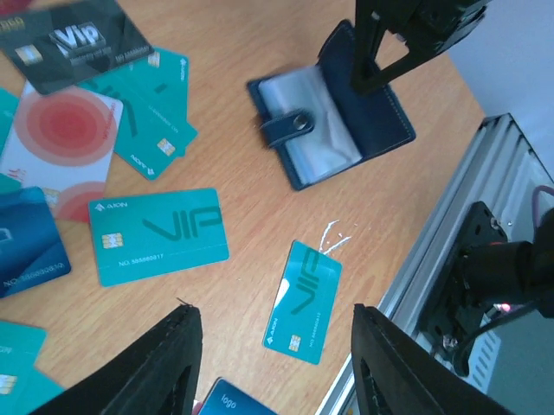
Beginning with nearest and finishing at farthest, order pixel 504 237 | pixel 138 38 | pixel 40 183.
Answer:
pixel 40 183 → pixel 138 38 → pixel 504 237

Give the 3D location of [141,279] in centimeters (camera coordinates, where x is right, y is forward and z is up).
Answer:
(-8.4, 21.2, -4.7)

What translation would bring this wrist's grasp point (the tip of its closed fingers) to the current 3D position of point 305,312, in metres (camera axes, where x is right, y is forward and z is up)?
(0.024, 0.172, -0.051)

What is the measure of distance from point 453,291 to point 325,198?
0.573 feet

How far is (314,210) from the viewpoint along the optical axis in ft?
0.97

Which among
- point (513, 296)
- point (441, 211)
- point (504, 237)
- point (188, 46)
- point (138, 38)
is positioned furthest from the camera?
point (504, 237)

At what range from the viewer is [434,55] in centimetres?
19.0

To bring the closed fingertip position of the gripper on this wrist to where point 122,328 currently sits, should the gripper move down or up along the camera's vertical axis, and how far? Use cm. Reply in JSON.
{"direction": "down", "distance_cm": 4.0}

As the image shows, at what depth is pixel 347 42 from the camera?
0.27 metres

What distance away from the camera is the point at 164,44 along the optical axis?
0.26m

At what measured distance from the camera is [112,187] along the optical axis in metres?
0.22

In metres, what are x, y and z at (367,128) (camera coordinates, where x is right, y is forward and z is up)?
(0.077, 0.281, 0.064)

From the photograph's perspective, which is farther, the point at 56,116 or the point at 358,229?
the point at 358,229

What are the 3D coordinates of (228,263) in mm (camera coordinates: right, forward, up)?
(-33, 245, -42)

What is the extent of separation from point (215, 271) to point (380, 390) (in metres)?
0.17

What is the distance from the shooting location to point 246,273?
25.0 cm

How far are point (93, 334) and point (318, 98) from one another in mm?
242

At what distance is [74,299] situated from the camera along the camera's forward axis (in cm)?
19.2

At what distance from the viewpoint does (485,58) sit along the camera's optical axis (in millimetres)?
503

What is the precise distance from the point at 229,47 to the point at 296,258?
0.615ft

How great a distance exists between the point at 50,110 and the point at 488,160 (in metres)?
0.51

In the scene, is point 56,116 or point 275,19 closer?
point 56,116

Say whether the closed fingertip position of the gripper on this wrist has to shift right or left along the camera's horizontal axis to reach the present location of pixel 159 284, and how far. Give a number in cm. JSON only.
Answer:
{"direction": "left", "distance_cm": 7.4}

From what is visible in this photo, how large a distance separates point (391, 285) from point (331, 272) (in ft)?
0.25

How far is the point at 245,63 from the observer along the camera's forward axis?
29.3 cm

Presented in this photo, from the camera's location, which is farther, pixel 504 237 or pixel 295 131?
pixel 504 237

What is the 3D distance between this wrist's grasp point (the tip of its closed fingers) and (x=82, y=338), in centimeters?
15.0
